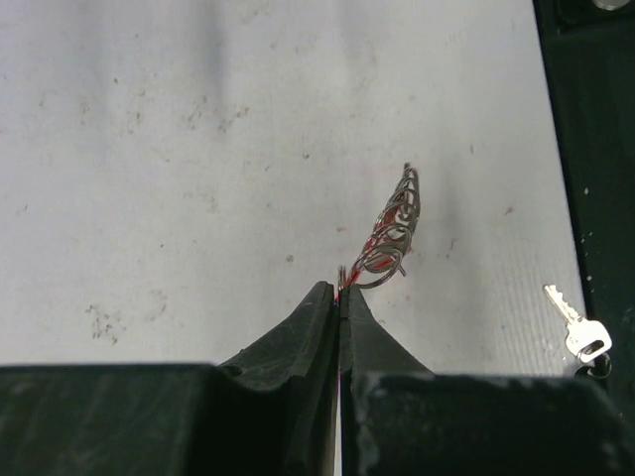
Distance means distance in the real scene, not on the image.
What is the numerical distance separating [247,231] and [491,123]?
0.19 meters

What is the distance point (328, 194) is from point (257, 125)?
8.1 cm

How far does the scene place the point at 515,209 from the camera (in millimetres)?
280

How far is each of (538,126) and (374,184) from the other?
120 mm

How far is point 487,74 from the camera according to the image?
29.8cm

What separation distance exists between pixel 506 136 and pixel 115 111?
31.4 centimetres

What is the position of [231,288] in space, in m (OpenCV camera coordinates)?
(-0.063, 0.037, 0.324)

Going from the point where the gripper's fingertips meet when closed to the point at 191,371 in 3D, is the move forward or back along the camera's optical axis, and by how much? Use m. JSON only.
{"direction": "back", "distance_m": 0.114}

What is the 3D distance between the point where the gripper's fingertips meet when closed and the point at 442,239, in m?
0.16

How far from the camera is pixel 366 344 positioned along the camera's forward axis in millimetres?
88

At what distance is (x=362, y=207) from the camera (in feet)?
1.01

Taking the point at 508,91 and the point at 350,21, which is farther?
the point at 350,21

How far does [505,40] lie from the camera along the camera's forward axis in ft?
0.98

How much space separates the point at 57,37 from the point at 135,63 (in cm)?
8.9

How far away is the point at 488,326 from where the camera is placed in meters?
0.27

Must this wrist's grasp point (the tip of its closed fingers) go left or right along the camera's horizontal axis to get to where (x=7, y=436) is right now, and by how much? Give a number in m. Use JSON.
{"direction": "left", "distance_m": 0.030}

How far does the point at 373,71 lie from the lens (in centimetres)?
32.1

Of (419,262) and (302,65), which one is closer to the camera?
(419,262)

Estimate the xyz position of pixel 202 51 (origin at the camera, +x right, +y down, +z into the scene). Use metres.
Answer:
(-0.093, -0.153, 0.362)

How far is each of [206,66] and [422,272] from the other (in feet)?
0.78

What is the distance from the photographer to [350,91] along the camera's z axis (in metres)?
0.32

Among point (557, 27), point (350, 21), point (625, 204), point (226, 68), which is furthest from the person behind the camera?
point (226, 68)

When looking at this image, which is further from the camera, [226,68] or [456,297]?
[226,68]

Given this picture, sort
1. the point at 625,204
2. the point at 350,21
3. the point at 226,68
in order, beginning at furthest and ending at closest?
1. the point at 226,68
2. the point at 350,21
3. the point at 625,204

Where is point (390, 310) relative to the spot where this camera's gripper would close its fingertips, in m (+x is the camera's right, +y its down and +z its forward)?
(0.043, 0.031, 0.142)

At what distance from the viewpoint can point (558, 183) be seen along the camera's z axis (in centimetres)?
27.5

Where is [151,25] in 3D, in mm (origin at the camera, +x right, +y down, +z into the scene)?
(-141, -181, 379)
